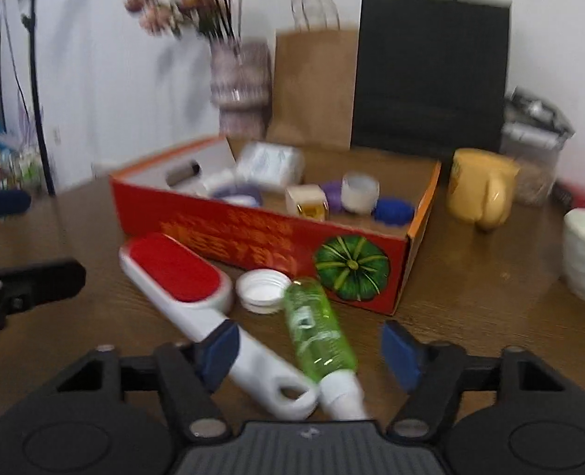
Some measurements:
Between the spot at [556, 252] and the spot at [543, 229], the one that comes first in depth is the spot at [556, 252].
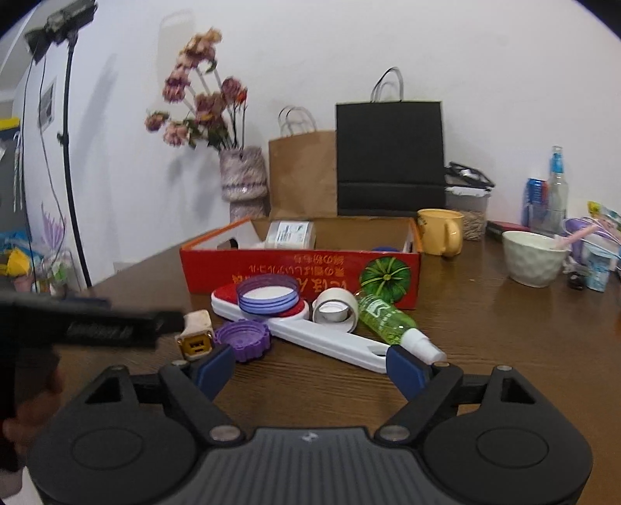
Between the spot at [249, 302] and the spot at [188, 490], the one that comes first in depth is the spot at [188, 490].
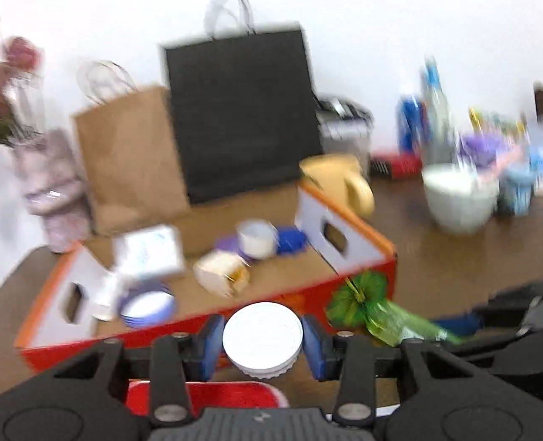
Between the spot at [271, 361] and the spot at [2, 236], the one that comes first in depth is the spot at [271, 361].
